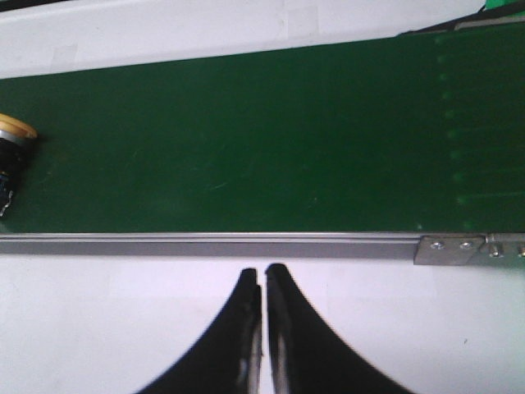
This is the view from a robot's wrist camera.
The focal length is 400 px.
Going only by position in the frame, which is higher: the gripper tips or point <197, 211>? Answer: point <197, 211>
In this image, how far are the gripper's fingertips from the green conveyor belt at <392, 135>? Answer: 18.5 cm
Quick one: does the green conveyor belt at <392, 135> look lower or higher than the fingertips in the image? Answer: higher
